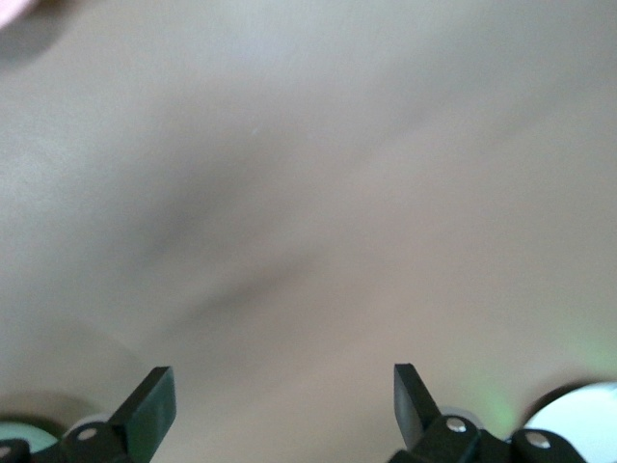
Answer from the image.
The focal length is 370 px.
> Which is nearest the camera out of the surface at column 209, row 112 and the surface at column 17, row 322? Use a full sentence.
Between the surface at column 209, row 112 and the surface at column 17, row 322, the one that comes first in depth is the surface at column 209, row 112.
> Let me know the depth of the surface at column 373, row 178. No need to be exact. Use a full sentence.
The camera is separated from the surface at column 373, row 178 by 32 cm.
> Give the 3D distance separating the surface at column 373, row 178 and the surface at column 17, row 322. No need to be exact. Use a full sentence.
distance from the surface at column 373, row 178 to the surface at column 17, row 322 is roughly 34 cm
